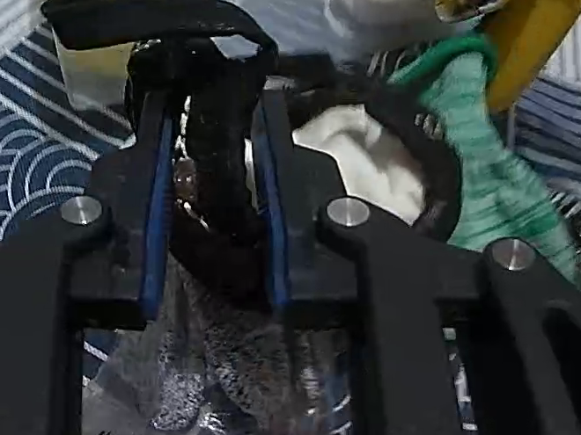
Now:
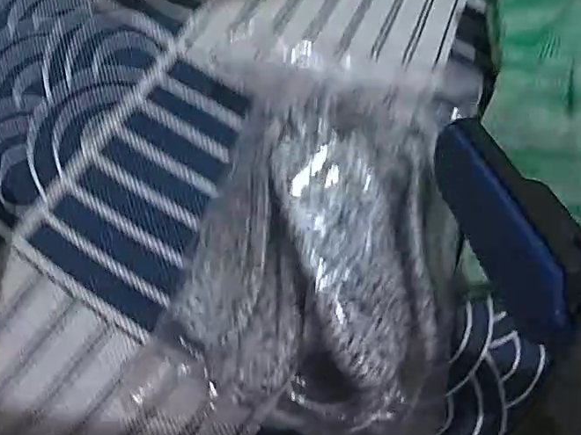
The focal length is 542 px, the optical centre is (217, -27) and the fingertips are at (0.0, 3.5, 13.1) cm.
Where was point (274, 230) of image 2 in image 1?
[180, 301]
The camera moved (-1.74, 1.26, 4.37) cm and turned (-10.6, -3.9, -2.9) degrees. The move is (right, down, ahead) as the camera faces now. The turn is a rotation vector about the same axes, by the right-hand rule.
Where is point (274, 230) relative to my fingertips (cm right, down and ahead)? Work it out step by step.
Same point in image 1: (180, 301)
Lens distortion: too large to triangulate
Depth by eye ≈ 11.1 cm
Right of the camera ≈ 1.3 cm
Down from the camera ≈ 5.8 cm
From the fingertips = (right, down, depth) − fingertips = (1.3, 5.8, 11.1) − (0.0, 3.5, 13.1) = (1.3, 2.3, -2.0) cm
Would the fingertips close on that exact spot? maybe
